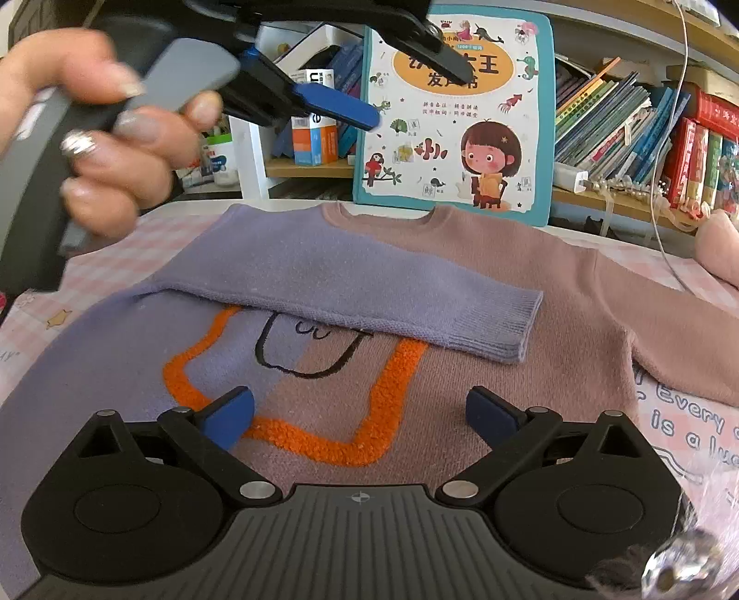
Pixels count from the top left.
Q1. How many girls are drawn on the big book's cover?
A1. There is one girl drawn on the cover.

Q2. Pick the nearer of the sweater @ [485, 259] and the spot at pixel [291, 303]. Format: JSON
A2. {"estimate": "spot at pixel [291, 303]"}

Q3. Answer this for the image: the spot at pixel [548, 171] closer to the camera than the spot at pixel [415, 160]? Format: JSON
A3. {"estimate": true}

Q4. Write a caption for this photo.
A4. A gripper is poised over a two-tone sweater with one sleeve folded across it, in front of shelves of books.

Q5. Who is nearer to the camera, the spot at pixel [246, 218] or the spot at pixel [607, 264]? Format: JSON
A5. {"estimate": "spot at pixel [607, 264]"}

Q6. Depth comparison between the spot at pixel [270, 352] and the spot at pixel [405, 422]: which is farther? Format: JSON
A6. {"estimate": "spot at pixel [270, 352]"}

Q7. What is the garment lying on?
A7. A table with a pink checked cover

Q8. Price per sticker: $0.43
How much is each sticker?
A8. Each sticker is $0.43.

